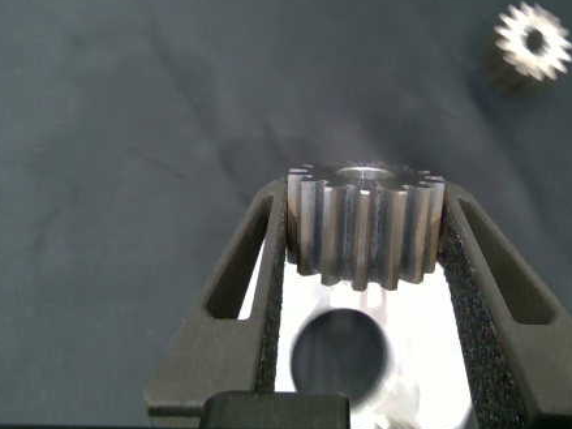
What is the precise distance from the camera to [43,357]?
0.199m

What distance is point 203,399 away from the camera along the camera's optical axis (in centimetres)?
6.5

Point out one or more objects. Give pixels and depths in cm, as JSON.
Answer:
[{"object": "held gear", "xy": [364, 227], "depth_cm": 10.1}]

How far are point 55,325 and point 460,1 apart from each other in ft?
0.908

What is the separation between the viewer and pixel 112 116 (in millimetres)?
216

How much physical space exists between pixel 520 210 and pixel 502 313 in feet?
0.588

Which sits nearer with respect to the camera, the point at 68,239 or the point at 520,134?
the point at 68,239

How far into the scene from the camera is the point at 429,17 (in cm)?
23.8

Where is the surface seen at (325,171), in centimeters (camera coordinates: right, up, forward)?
(1.1, 1.2, 11.4)

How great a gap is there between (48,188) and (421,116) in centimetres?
19.3

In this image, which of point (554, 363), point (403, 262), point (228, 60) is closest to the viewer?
point (554, 363)

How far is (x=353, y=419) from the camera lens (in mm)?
197

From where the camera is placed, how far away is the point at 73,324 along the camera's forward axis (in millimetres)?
202

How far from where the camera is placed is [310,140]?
0.223 meters

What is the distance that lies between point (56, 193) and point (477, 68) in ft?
0.769

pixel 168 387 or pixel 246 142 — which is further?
pixel 246 142

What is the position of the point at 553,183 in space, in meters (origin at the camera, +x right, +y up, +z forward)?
(0.156, 0.018, 0.231)

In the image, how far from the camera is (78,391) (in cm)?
19.9
